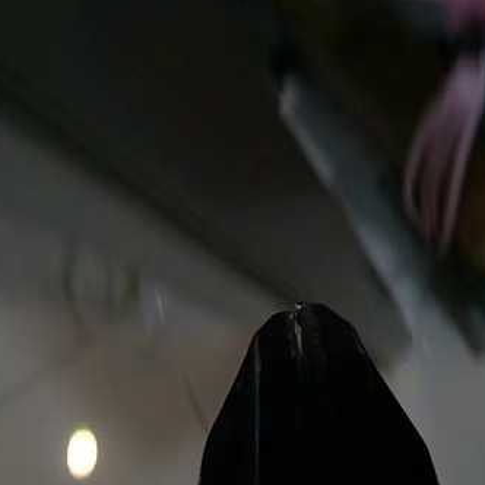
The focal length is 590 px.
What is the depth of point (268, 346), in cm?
9.1
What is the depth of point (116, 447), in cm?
83.8
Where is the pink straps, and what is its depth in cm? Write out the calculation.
Position in the image: (438, 158)
Endpoints: (412, 139), (471, 154)
Span in the image = √((471 − 412)² + (154 − 139)²) = 61 px
Actual span ≈ 4.6 cm
Distance = focal length × actual span / span in the image = 590 × 4.6 / 61 = 44.5 cm
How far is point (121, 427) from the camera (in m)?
0.846
